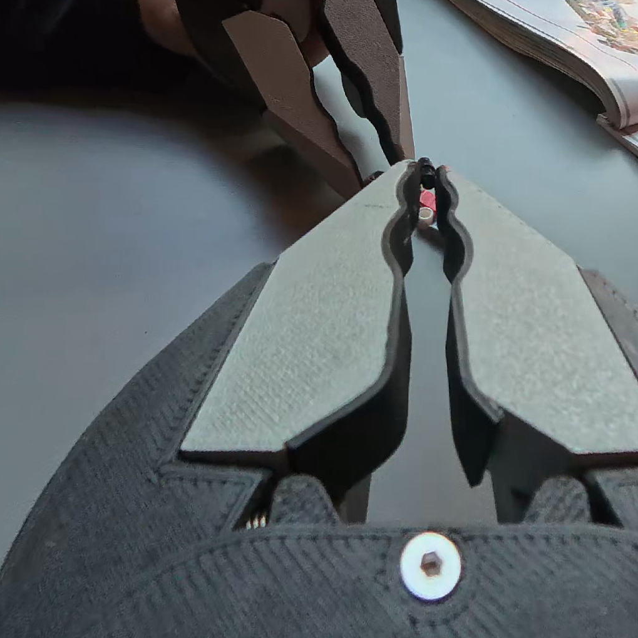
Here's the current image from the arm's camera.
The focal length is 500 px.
> Relative to the camera, is the spot at pixel (637, 42) farther off than the spot at pixel (226, 307)? Answer yes or no.
yes
> please estimate depth for the spot at pixel (432, 64)
Use centimeters. No need to be exact. Say it as you would aloud.
thirty centimetres
> does the camera sit more than 40 centimetres from the spot at pixel (69, 336)
Answer yes or no.
no
> Need depth of the spot at pixel (293, 117) from the camera. Use centimeters. No need to be exact. Say it as you would aloud.
twenty-one centimetres
> Is the spot at pixel (536, 101) set back farther from the camera than the spot at pixel (402, 2)? Answer yes or no.
no
> Measure how far the spot at pixel (402, 2) and the spot at pixel (432, 64) are from each other. Use centimeters. No need to be exact. Say it as you would aloud.
nine centimetres
